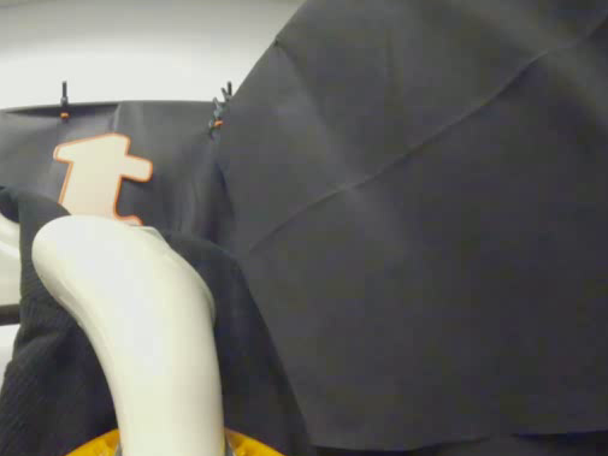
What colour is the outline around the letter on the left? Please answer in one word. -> Orange
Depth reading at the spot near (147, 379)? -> 10.2 cm.
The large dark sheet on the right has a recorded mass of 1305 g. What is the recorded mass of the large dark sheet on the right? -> 1305 g
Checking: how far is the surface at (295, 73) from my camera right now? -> 63.6 cm.
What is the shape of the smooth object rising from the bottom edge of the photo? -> A curved, rounded tube
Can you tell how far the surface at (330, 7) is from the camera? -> 53.3 cm.
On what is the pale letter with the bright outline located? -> The letter is on a dark sheet of material.
